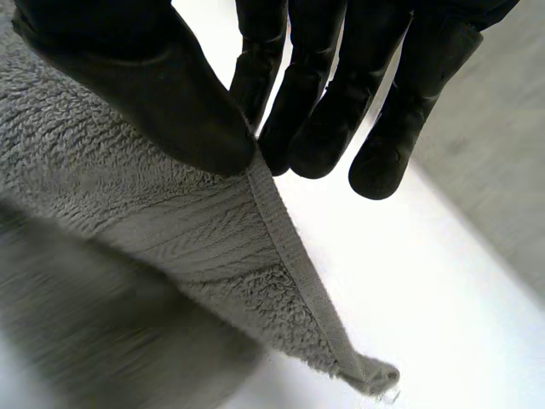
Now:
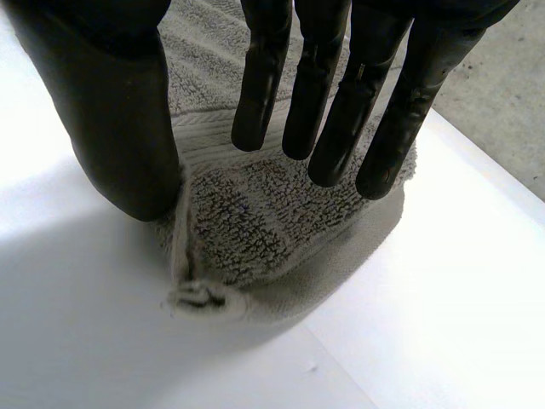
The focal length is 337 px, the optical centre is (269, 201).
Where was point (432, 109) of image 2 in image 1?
[424, 176]
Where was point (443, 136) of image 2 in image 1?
[425, 208]
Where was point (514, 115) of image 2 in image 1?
[498, 194]
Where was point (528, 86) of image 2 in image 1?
[512, 170]
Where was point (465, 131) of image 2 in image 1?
[453, 201]
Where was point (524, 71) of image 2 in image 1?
[509, 155]
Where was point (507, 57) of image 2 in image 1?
[494, 141]
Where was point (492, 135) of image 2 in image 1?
[477, 208]
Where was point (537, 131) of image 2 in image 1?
[518, 212]
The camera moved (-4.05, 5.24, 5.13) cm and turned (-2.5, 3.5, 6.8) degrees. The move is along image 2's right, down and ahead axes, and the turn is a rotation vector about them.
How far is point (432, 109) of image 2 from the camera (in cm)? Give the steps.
Same point in image 1: (424, 176)
Lens distortion: small
Corrected for the turn = (424, 176) rotated by (2.5, -3.5, -6.8) degrees = (396, 145)
Parallax in x = 396 - 432 = -36 px
Pixels from centre = 396 - 269 = 127 px
Depth = (focal length · move right - pixels from centre · move ahead) / parallax = (337 · (-4.05) - 127 · 5.13) / (-36) = (-1364.85 - 651.51) / (-36) = -2016.36 / (-36) = 56.0 cm
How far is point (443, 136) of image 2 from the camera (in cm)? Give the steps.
Same point in image 1: (425, 208)
Lens distortion: small
Corrected for the turn = (425, 208) rotated by (2.5, -3.5, -6.8) degrees = (400, 176)
Parallax in x = 400 - 443 = -43 px
Pixels from centre = 400 - 269 = 131 px
Depth = (focal length · move right - pixels from centre · move ahead) / parallax = (337 · (-4.05) - 131 · 5.13) / (-43) = (-1364.85 - 672.03) / (-43) = -2036.88 / (-43) = 47.4 cm
